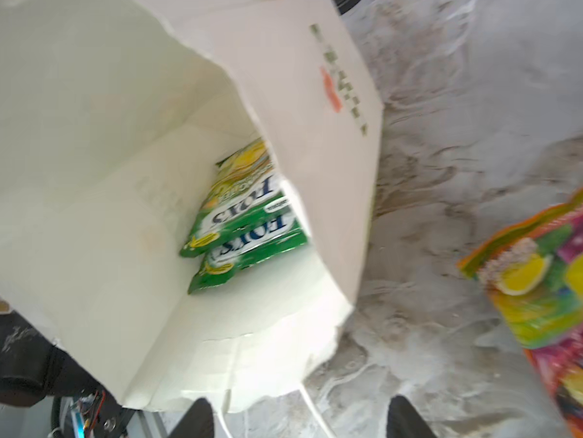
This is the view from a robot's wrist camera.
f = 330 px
Query: Tell me the distance from the viewpoint to the point at (91,292). [inches]
Result: 8.3 in
Query: What is the depth value of the point at (78,309)? [inches]
Result: 7.9 in
Query: how far away is the point at (91,292) from the point at (549,76)
[inches]
Result: 14.2 in
Query: Give me the depth of the point at (311,424). [inches]
Result: 9.8 in
Query: distance camera the point at (329,408)
[inches]
Result: 9.7 in
Query: the depth at the point at (554,40)? [inches]
Result: 10.1 in
